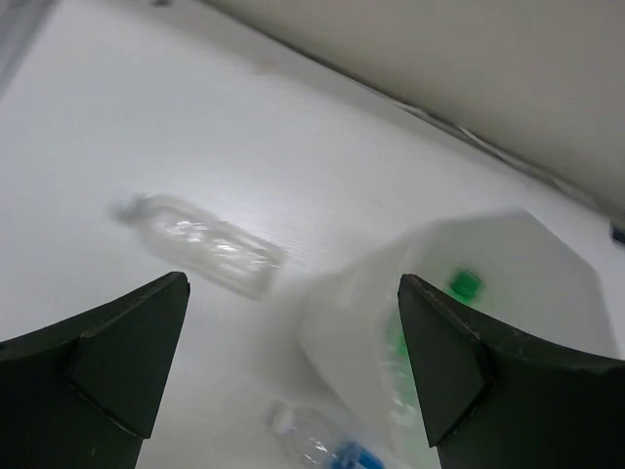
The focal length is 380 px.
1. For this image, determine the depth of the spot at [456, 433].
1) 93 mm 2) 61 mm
1
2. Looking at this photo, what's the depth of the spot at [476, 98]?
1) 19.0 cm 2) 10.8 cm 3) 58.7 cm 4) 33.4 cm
3
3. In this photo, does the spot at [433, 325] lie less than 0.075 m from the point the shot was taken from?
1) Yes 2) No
2
